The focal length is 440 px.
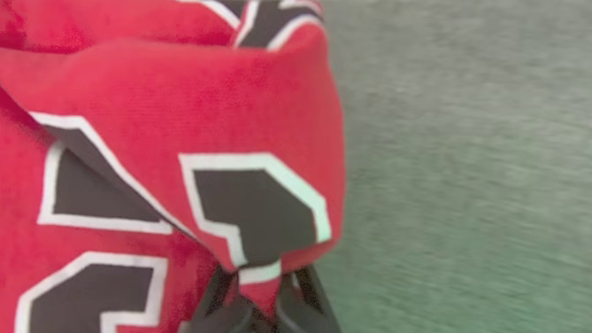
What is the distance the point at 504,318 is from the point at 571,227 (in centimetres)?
2.6

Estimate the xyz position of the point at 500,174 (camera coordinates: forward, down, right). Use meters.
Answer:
(0.110, 0.002, 0.049)

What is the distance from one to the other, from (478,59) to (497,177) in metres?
0.029

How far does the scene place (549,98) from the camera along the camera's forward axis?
0.360 ft

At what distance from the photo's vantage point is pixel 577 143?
0.108 m

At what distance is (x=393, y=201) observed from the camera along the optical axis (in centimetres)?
11.4

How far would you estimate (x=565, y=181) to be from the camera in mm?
108

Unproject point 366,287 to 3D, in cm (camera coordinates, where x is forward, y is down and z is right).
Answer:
(11.5, 3.1, 1.8)

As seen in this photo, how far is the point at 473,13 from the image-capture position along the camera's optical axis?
0.373 feet

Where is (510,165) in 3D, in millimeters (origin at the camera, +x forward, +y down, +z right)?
(110, 0, 51)

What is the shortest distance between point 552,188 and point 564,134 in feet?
0.043

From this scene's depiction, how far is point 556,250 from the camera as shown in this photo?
0.108 m

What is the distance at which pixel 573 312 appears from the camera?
107 millimetres

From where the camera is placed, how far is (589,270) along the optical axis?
107 mm

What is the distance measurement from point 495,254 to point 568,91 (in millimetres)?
42

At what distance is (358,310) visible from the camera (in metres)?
0.115
